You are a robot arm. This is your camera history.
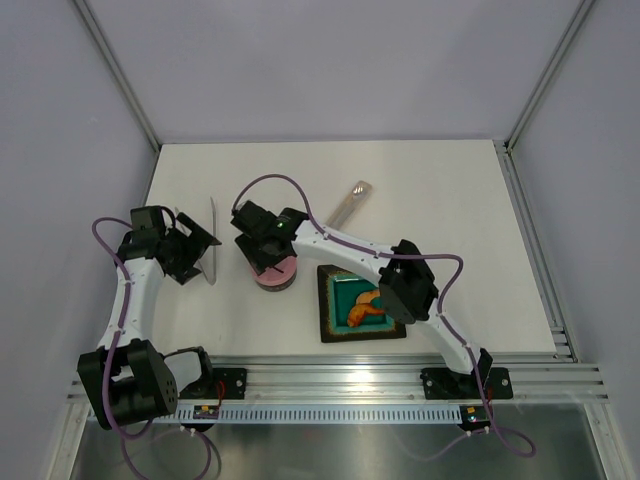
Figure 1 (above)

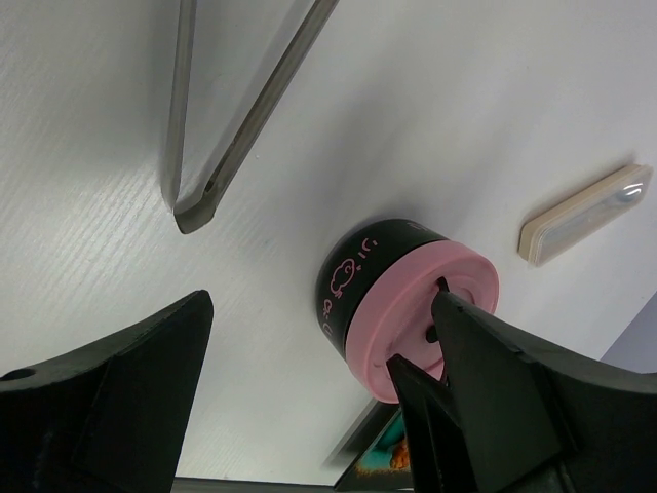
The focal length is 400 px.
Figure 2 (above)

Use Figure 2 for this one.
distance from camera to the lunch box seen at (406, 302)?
24.4 centimetres.

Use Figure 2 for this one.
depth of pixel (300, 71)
22.3 centimetres.

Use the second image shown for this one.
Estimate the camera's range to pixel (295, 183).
25.3 centimetres.

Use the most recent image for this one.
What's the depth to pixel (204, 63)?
19.6 centimetres.

